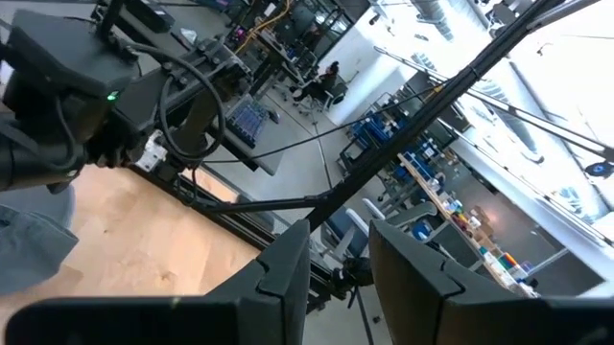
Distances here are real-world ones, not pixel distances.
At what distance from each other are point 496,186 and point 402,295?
607.6cm

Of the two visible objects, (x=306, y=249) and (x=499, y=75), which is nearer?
(x=306, y=249)

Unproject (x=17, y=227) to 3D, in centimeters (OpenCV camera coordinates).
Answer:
(-41.2, 7.3, 43.5)

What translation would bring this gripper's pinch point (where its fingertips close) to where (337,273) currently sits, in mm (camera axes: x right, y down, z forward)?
(78, 292, 876)

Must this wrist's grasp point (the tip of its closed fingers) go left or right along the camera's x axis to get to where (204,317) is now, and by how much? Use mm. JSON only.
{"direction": "left", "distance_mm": 22}

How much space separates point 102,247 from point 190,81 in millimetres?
349

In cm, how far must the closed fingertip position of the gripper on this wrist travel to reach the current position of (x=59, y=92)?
21.1

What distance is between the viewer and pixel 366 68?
544.9 cm

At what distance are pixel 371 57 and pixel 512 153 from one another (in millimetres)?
2875

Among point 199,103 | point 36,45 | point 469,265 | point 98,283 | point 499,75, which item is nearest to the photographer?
point 36,45

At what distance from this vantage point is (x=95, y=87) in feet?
0.680

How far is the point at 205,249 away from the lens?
2.312 ft

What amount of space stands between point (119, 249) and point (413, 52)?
560.0 centimetres

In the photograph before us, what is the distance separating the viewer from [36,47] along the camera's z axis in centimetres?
18.7

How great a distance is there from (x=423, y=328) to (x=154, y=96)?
35.6 centimetres

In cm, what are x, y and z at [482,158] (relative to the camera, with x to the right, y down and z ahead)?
(304.0, -30.2, 544.6)

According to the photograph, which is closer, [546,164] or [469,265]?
[469,265]

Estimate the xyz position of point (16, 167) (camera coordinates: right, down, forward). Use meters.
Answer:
(-0.202, -0.006, 0.213)

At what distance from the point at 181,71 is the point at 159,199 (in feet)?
1.409

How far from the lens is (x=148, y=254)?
585 millimetres

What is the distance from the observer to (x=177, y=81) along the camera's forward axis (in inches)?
14.38

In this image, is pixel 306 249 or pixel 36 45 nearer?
pixel 306 249

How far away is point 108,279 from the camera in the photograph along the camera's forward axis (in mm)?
499

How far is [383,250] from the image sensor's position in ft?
0.295

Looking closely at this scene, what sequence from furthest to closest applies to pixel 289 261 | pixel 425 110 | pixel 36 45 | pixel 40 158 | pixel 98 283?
pixel 425 110 → pixel 98 283 → pixel 40 158 → pixel 36 45 → pixel 289 261

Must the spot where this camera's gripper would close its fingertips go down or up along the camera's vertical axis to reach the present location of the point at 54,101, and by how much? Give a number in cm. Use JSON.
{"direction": "up", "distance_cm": 6.9}

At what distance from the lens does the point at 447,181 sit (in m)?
5.502
